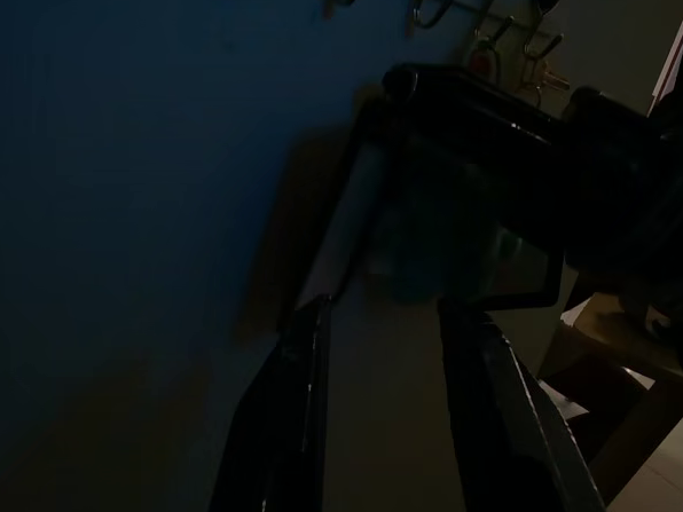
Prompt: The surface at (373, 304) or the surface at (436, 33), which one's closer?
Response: The surface at (436, 33).

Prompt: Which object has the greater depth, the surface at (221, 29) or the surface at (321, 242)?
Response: The surface at (321, 242).

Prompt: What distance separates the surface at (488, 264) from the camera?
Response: Approx. 22.0 centimeters.

